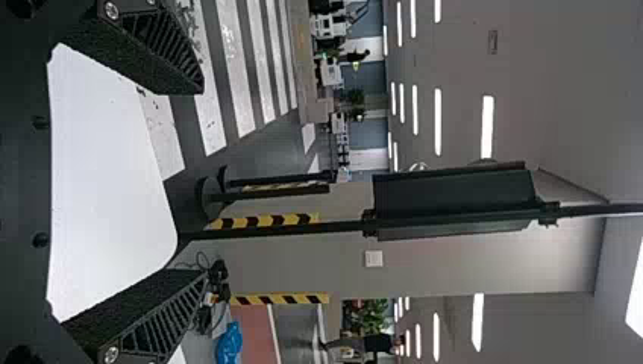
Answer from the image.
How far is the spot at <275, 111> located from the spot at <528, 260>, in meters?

3.47 m

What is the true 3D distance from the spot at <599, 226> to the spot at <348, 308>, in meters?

9.43 m

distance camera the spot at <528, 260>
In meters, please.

2.31 m

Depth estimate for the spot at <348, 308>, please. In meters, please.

10.73 m

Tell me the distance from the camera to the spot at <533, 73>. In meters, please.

2.89 m

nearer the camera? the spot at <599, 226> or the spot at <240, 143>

the spot at <599, 226>

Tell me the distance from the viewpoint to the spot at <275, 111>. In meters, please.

4.58 m

